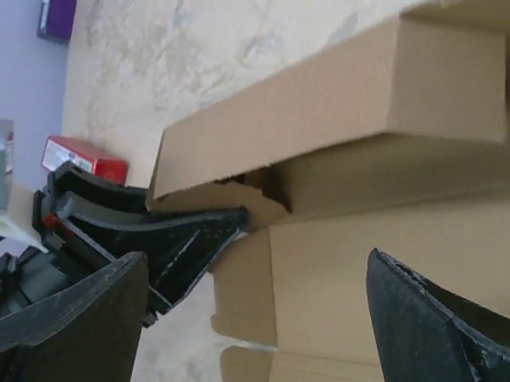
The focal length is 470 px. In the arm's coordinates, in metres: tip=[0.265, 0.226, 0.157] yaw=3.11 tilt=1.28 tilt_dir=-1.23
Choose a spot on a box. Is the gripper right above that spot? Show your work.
Box: pixel (389, 143)
Where the gripper would land: (464, 280)
Error right in the image ≈ -0.031 m
Error up in the image ≈ 0.079 m
Image right, in the arm's axes = (cos(yaw), sin(yaw)) = (cos(3.11), sin(3.11)) = (-1.000, 0.032)
Image up, in the arm's axes = (-sin(yaw), cos(yaw)) = (-0.032, -1.000)
Move = error right × image right + error up × image up = -0.031 × (-1.000, 0.032) + 0.079 × (-0.032, -1.000) = (0.028, -0.080) m
Goal = tip + move = (0.265, 0.226) + (0.028, -0.080) = (0.293, 0.146) m
Length of the move = √(0.028² + (-0.080)²) = 0.085 m
Lined up (within 0.02 m)? 0.085 ≥ 0.02, so no
